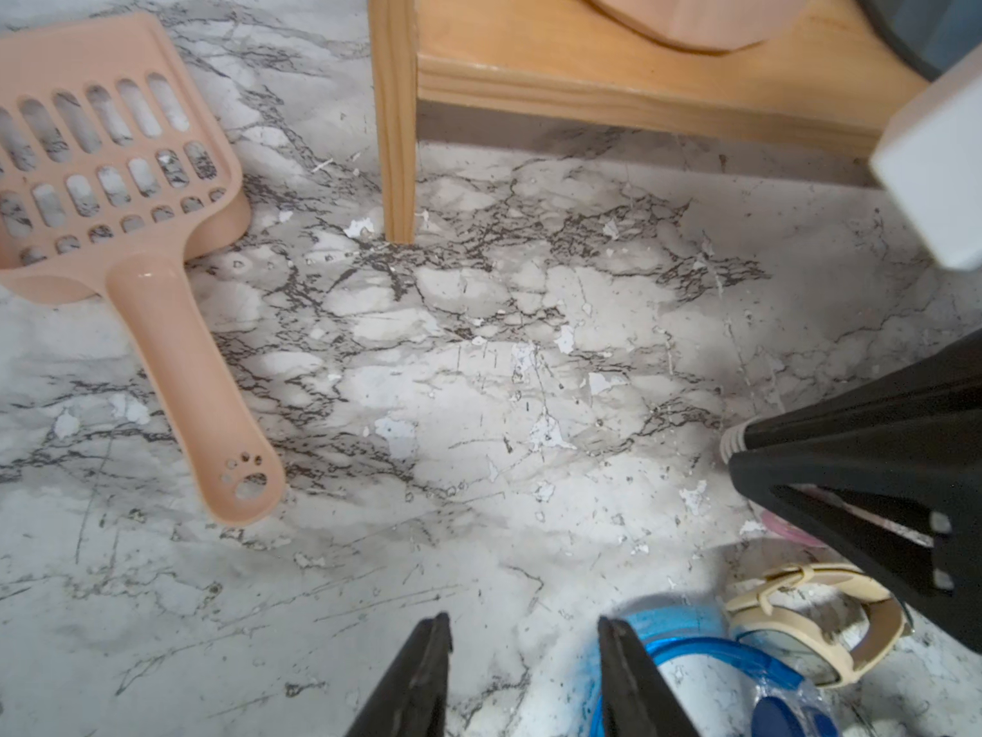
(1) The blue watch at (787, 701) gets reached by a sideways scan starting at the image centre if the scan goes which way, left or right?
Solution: right
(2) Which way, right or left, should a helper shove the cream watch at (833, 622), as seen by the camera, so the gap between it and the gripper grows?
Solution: right
